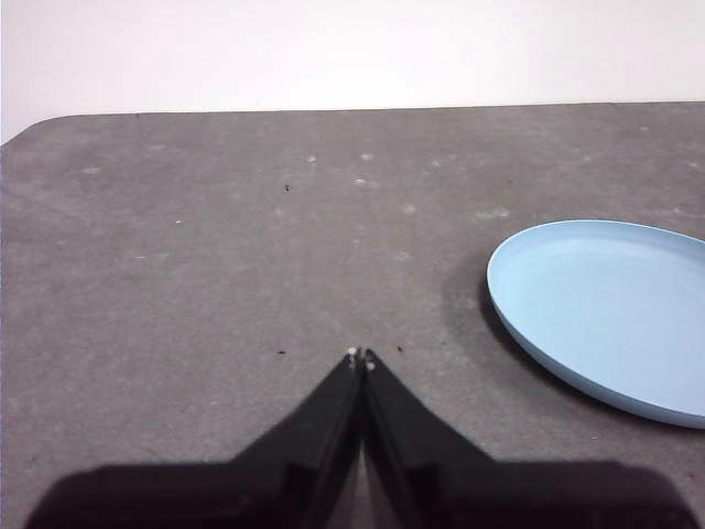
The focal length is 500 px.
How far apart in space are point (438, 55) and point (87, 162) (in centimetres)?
49.0

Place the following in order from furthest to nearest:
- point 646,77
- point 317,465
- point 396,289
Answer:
1. point 646,77
2. point 396,289
3. point 317,465

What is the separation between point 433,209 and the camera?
0.475 metres

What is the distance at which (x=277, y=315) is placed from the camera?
1.096 feet

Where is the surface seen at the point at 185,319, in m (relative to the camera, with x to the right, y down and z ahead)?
(-0.115, 0.035, 0.330)

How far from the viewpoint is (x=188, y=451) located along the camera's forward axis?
245 millimetres

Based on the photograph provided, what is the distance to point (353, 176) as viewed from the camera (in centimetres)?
53.8

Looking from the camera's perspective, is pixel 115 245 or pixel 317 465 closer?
pixel 317 465

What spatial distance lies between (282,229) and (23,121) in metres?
0.516

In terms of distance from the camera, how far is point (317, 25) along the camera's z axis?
69.3 cm

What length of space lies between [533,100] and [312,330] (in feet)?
2.053

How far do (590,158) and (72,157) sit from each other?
1.965 ft

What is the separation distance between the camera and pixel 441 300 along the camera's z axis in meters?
0.353

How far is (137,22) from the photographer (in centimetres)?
66.5

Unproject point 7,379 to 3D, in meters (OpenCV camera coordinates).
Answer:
(-0.199, 0.064, 0.282)

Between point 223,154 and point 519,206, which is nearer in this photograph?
point 519,206

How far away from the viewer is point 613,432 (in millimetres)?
259
